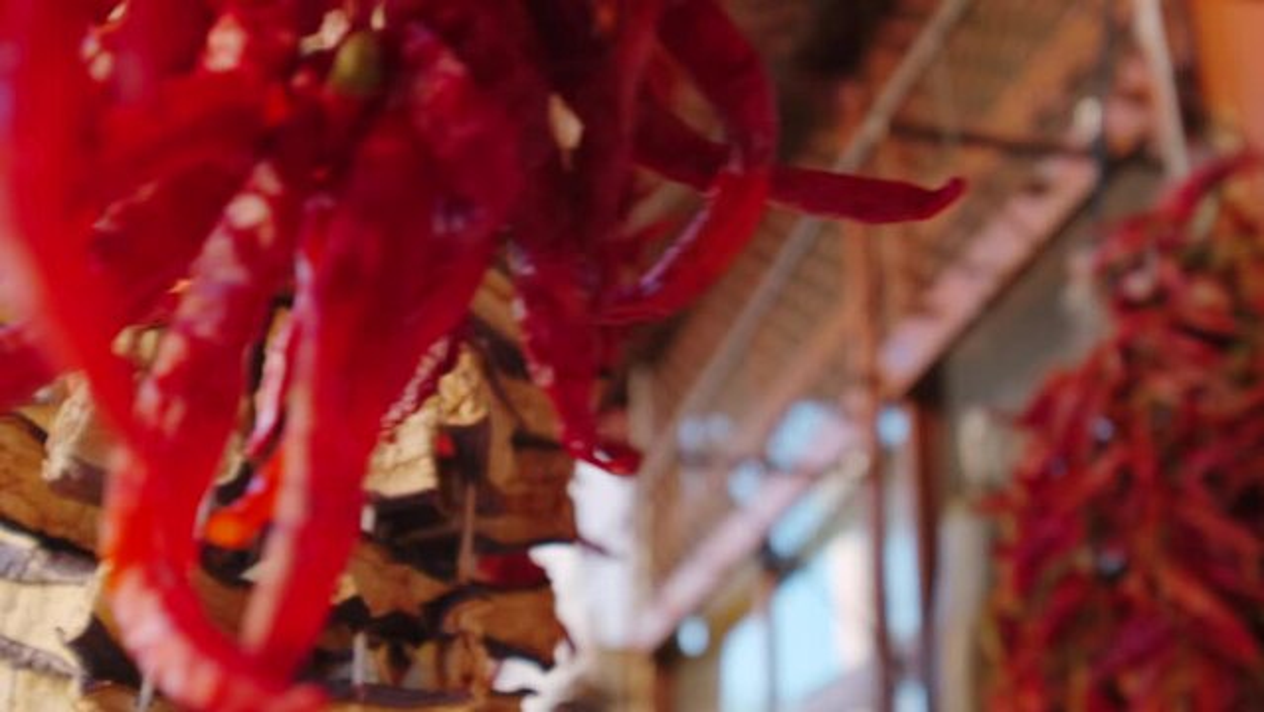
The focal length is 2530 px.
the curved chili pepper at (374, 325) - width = 1.1 inches.
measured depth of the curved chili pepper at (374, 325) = 18.8 inches.
